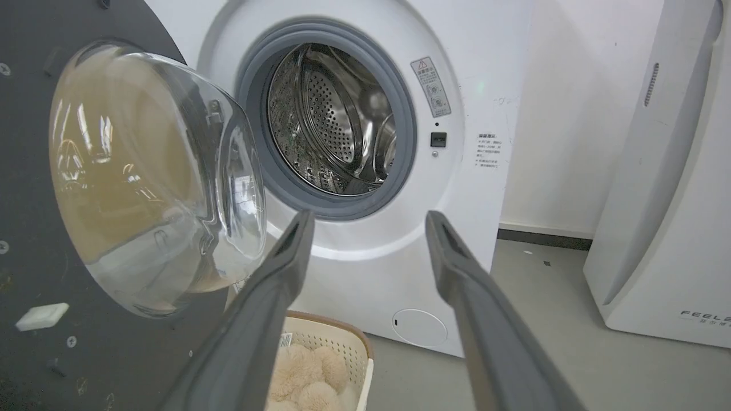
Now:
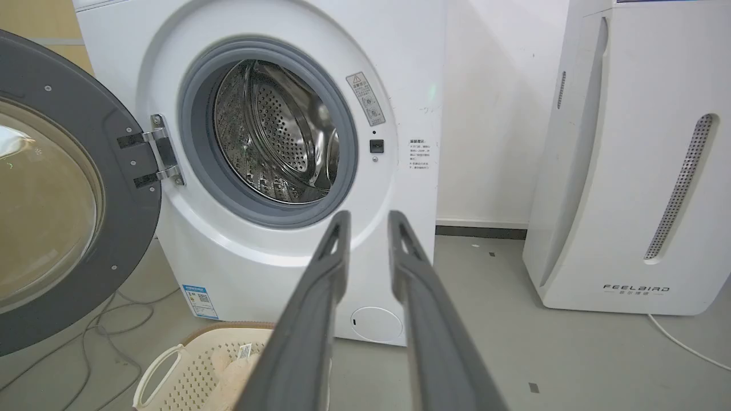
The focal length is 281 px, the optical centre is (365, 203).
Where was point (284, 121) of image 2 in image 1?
[333, 110]
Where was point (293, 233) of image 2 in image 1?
[340, 226]
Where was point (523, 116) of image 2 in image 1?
[598, 112]
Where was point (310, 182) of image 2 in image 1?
[355, 174]
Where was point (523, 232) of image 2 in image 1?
[586, 241]
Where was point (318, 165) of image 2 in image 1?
[365, 157]
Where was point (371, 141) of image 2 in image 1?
[432, 134]
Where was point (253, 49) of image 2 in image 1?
[314, 32]
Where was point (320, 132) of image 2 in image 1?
[369, 122]
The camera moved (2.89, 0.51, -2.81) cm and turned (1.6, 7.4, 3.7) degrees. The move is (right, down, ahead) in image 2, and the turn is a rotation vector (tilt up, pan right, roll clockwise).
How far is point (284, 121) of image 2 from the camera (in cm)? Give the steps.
Match in image 1: (333, 110)
Lens distortion: small
Without the rotation = (333, 110) rotated by (-1.6, -7.4, -3.7) degrees = (290, 120)
Shift in x = 290 - 284 = 6 px, too small to triangulate
Depth ~ 86.2 cm
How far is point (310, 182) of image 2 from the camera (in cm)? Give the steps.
Match in image 1: (355, 174)
Lens distortion: small
Without the rotation = (355, 174) rotated by (-1.6, -7.4, -3.7) degrees = (317, 183)
Shift in x = 317 - 310 = 7 px, too small to triangulate
Depth ~ 93.9 cm
